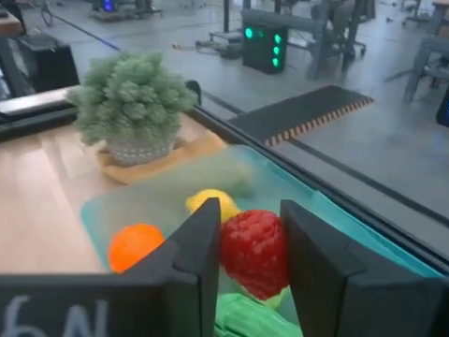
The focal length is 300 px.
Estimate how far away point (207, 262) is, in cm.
7.0
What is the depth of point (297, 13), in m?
3.715
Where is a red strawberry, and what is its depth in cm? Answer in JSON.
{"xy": [252, 247], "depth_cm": 9.1}
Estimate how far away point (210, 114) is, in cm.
53.0
